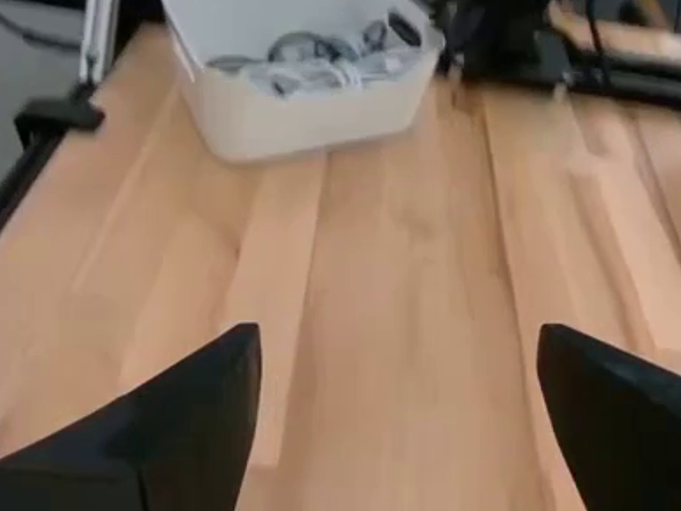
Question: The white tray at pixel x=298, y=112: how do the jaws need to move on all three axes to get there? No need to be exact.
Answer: Approximately 51 millimetres left, 2 millimetres up and 318 millimetres forward.

